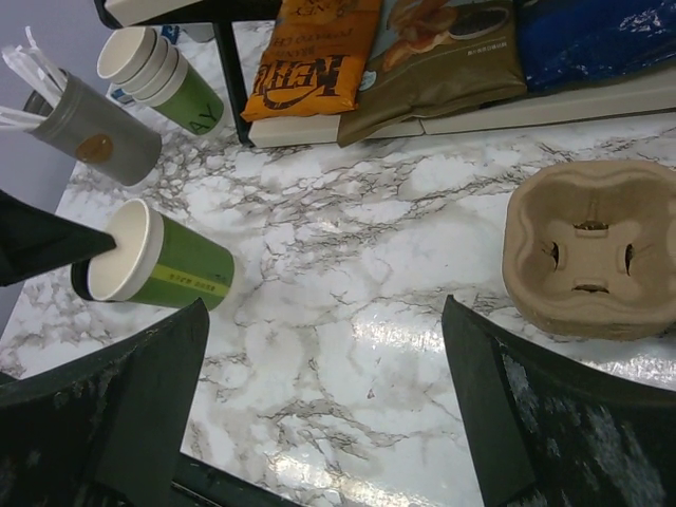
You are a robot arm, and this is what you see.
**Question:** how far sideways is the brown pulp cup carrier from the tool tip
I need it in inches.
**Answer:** 7.1 in right

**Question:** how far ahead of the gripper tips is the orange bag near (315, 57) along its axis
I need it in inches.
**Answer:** 15.7 in

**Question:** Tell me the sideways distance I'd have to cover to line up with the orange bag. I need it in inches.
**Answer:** 0.8 in left

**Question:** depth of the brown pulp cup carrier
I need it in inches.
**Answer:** 11.3 in

